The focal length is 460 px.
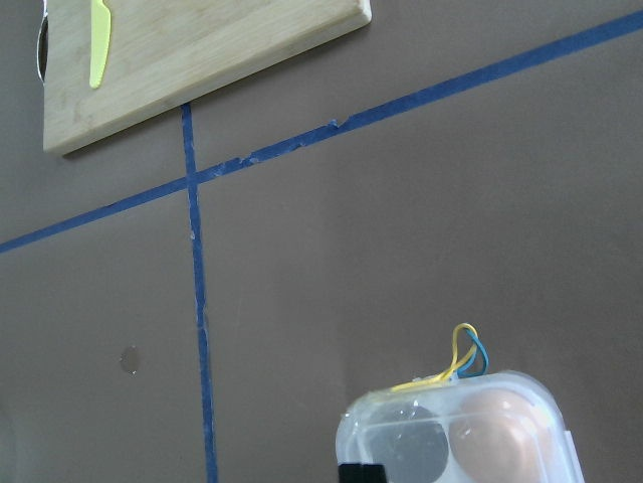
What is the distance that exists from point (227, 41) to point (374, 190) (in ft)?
0.53

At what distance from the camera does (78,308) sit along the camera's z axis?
1.337 feet

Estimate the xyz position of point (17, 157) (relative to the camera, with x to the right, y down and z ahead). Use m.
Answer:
(-0.317, -0.086, 0.481)

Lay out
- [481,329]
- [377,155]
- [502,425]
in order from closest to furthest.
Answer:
[502,425], [481,329], [377,155]

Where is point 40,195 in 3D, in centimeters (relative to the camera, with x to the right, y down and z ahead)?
(-27.6, -4.3, 45.3)

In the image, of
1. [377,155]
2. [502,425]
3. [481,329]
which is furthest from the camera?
[377,155]

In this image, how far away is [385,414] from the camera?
22.9 cm

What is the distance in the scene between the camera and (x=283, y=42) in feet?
1.06

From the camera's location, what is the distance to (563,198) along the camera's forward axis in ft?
0.81

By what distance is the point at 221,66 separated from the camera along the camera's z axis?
34.5cm

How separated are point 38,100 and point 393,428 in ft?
1.56

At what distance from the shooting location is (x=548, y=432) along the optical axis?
202 millimetres

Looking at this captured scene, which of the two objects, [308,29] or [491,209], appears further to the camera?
[308,29]

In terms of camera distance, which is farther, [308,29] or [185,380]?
[185,380]

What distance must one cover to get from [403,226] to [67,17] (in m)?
0.39

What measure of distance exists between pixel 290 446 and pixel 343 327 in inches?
3.33

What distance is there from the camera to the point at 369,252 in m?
0.29

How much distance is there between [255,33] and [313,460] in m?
0.29

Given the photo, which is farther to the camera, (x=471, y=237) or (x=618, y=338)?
(x=471, y=237)

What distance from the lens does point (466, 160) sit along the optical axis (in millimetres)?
271

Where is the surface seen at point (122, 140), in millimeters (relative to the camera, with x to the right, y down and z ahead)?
(-177, -88, 409)

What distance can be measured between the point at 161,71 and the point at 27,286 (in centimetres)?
24.7

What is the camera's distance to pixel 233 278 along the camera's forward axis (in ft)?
1.10
